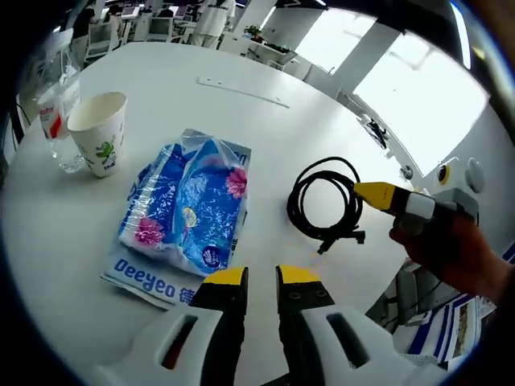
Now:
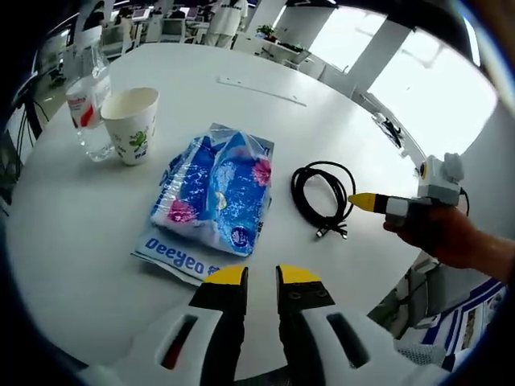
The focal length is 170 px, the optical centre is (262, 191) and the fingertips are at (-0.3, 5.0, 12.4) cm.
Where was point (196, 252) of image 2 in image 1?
[167, 274]
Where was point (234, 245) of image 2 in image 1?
[206, 266]
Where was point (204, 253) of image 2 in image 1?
[175, 275]
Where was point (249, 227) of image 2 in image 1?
[222, 245]
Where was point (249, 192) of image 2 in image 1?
[223, 206]
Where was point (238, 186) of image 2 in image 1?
[210, 200]
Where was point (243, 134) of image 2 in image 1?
[215, 141]
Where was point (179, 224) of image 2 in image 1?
[146, 246]
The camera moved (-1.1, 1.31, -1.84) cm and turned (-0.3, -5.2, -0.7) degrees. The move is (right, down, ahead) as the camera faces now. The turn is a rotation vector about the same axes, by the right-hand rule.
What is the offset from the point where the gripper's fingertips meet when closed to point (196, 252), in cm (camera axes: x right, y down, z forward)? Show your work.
In image 1: (167, 274)
Lens distortion: too large to triangulate
Estimated depth ≈ 14.3 cm
Right of the camera ≈ -6.1 cm
Down from the camera ≈ 5.7 cm
From the fingertips = (right, down, depth) − fingertips = (-6.1, 5.7, 14.3) − (-0.3, 5.0, 12.4) = (-5.8, 0.7, 1.9) cm
Between the fingers? no
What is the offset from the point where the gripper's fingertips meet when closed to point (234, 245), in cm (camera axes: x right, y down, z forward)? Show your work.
In image 1: (206, 266)
Lens distortion: too large to triangulate
Estimated depth ≈ 15.8 cm
Right of the camera ≈ -2.7 cm
Down from the camera ≈ 5.2 cm
From the fingertips = (right, down, depth) − fingertips = (-2.7, 5.2, 15.8) − (-0.3, 5.0, 12.4) = (-2.4, 0.2, 3.4) cm
Between the fingers? no
